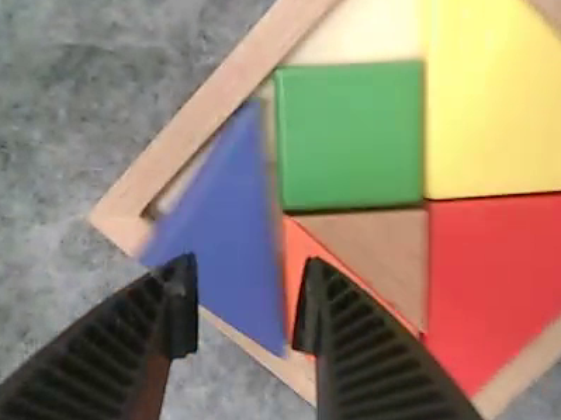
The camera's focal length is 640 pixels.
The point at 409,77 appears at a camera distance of sixteen centimetres.
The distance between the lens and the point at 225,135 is seventeen centimetres.
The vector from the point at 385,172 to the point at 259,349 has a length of six centimetres.
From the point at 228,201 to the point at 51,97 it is six centimetres.
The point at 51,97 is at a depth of seventeen centimetres.
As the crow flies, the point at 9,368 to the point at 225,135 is nine centimetres.
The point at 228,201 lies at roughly seventeen centimetres from the camera.
